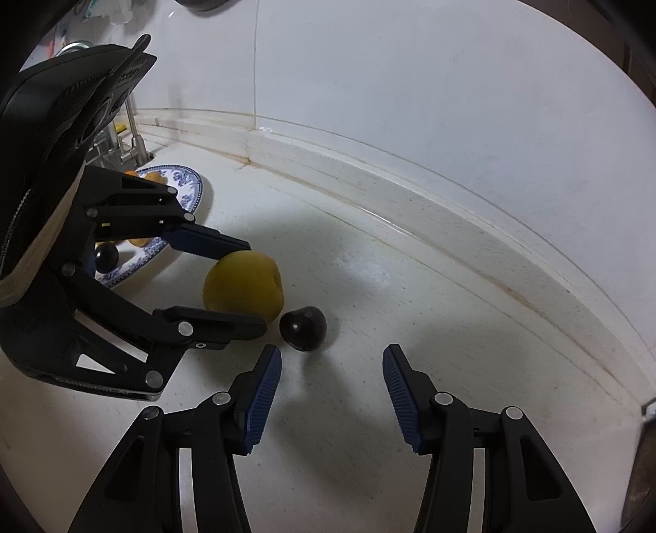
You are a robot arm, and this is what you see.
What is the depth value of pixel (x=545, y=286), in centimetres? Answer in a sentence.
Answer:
The camera is separated from pixel (x=545, y=286) by 17.0 cm.
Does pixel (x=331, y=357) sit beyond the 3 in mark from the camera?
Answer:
Yep.
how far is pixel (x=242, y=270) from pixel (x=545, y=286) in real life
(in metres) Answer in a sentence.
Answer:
Taking depth into account, pixel (x=545, y=286) and pixel (x=242, y=270) are 0.248 m apart.
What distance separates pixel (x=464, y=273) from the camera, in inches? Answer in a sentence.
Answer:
In camera coordinates, pixel (x=464, y=273) has a depth of 8.2 in.
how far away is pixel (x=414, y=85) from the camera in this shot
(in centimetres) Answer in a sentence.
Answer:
The camera is separated from pixel (x=414, y=85) by 14.6 cm.
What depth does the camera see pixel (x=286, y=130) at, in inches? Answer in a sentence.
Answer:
The distance from the camera to pixel (x=286, y=130) is 9.7 in.
